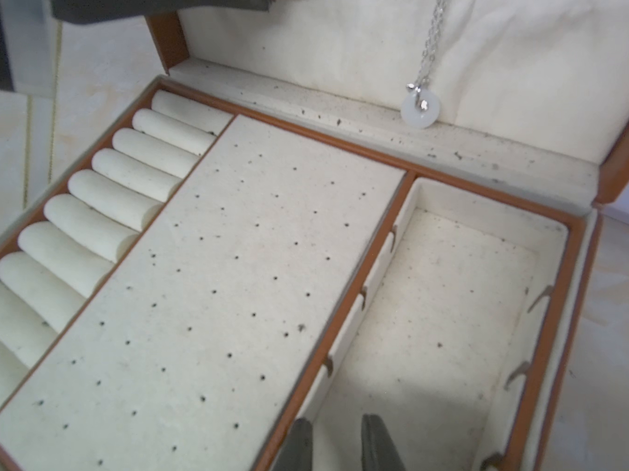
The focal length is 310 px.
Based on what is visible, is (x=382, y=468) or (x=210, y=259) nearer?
(x=382, y=468)

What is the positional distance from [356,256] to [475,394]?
0.061 metres

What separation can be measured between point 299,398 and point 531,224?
104mm

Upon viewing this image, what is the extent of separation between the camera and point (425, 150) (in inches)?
5.16

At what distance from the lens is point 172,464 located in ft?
0.321

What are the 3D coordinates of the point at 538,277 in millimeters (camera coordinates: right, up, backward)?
(85, -15, -112)

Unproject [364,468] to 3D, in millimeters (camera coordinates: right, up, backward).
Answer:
(14, -59, -83)

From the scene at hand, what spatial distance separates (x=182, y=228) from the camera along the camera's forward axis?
0.140 metres

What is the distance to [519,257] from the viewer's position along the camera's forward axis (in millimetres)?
121

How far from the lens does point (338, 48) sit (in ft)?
0.456

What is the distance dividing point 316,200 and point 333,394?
0.073 meters

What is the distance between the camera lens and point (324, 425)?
0.111 m

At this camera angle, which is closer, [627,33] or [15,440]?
[627,33]

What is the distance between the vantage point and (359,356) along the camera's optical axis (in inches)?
4.69

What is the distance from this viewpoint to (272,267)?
0.125m

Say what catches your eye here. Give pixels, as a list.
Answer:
- thin silvery jewelry chain (434, 34)

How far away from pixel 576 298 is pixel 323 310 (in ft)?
0.279

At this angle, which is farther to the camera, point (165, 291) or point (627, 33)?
point (165, 291)
